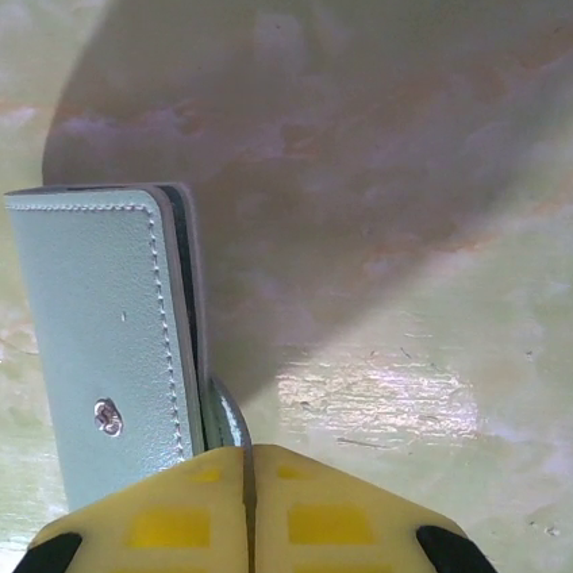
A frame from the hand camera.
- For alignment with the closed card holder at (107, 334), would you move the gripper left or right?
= left
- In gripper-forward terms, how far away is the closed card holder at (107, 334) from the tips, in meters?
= 0.031
